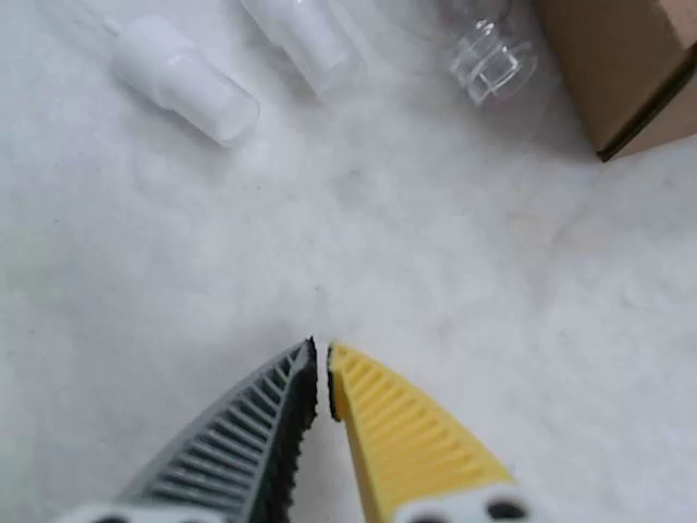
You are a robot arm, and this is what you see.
Question: How much distance lies between point (76, 491) and point (564, 356), point to point? I need it in millimeters. Format: JSON
Answer: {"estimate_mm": 152}

Question: Estimate how far point (191, 174) lies from point (243, 16) in the physical scene. I need it in millimeters. Format: JSON
Answer: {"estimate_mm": 57}

Question: What's the camera depth reading for point (243, 16)? I need it in millimeters. Format: JSON
Answer: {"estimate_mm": 168}

